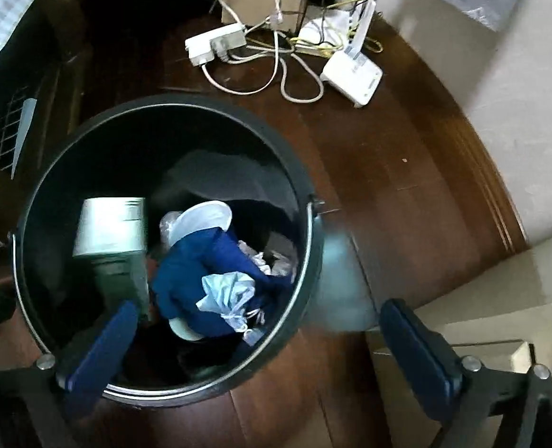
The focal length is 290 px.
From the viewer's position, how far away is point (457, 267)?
460 millimetres

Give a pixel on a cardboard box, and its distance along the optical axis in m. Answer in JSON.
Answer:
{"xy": [259, 3], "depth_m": 0.550}

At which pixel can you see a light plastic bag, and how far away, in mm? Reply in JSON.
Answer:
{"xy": [229, 292], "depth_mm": 285}

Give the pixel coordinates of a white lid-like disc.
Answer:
(202,221)

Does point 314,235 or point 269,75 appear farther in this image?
point 269,75

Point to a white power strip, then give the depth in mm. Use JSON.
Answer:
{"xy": [217, 43], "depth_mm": 534}

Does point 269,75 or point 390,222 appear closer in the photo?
point 390,222

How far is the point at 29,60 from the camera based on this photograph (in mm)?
383

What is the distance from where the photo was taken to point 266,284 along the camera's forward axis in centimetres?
32.5

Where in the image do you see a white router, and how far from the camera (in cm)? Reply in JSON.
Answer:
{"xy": [352, 76], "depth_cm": 54.1}

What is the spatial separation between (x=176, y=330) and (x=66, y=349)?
0.253 m

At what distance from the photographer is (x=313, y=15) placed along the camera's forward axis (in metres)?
0.621

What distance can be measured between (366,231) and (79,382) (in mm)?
457

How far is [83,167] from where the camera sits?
8.91 inches

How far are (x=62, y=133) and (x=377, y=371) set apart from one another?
2.071 feet

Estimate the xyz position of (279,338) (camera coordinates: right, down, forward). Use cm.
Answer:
(0.3, 6.8, 16.3)

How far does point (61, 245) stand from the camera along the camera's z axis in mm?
223

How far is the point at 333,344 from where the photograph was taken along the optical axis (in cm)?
40.0

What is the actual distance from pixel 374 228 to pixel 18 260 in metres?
0.480

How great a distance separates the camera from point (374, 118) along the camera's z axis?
1.820 feet

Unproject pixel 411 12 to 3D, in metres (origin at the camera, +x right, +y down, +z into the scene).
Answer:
(0.336, -0.501, 0.506)

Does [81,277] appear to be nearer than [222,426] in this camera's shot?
Yes
